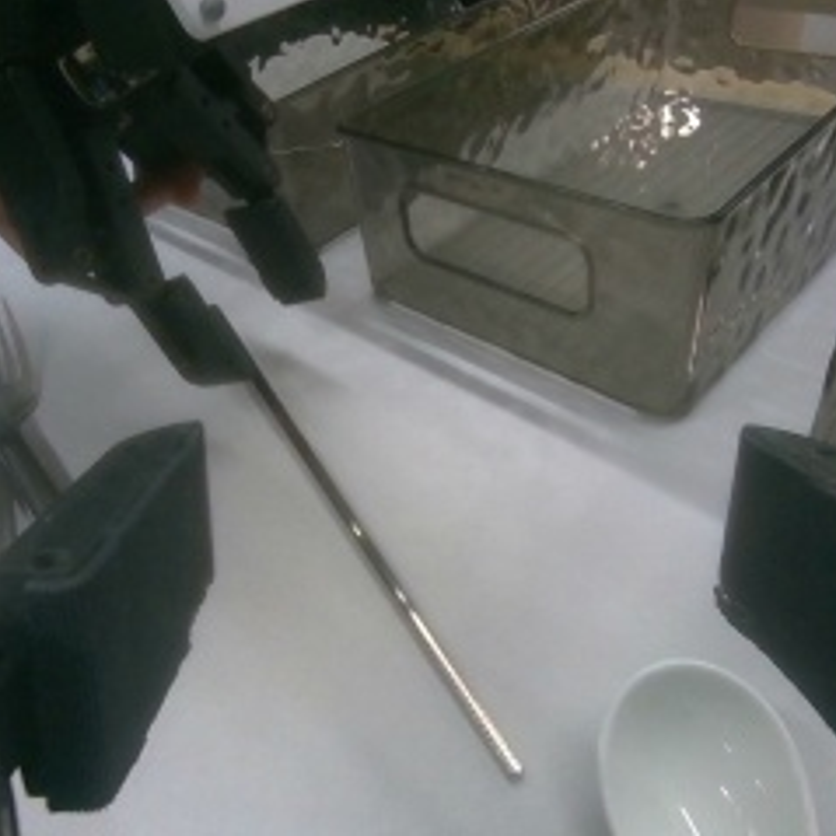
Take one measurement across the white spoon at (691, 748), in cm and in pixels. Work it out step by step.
True size ≈ 4.1 cm
Endpoints: (599, 748), (795, 748)
Size in pixels = 795 − 599 = 196 px
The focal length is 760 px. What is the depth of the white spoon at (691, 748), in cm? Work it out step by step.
Depth = focal length × true size / size in pixels = 760 × 4.1 / 196 = 15.9 cm
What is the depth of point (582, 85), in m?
0.392
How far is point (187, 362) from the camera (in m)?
0.248
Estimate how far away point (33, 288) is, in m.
0.386
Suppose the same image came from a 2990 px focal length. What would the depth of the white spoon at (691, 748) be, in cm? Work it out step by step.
Depth = focal length × true size / size in pixels = 2990 × 4.1 / 196 = 62.5 cm
